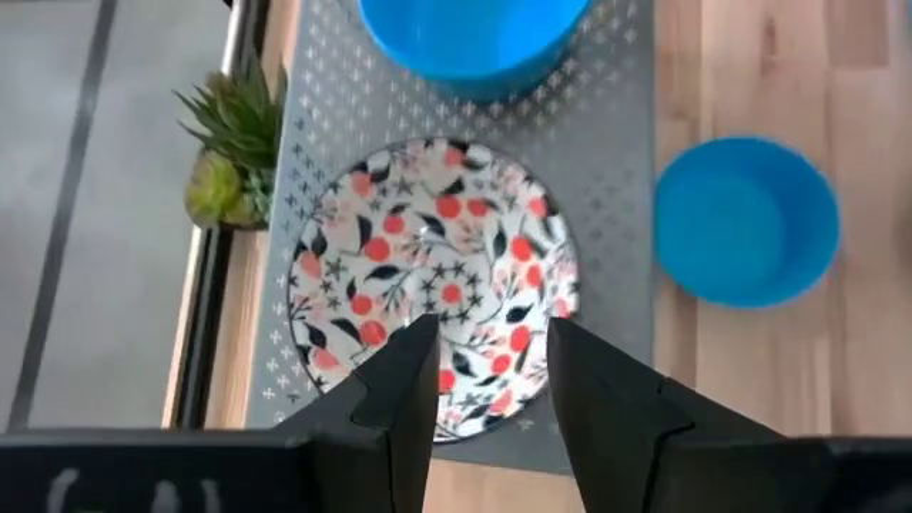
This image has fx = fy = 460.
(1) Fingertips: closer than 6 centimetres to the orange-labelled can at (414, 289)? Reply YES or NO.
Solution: I can't answer that: there isn't an orange-labelled can in the photo.
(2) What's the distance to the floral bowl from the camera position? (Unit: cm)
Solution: 23.4 centimetres
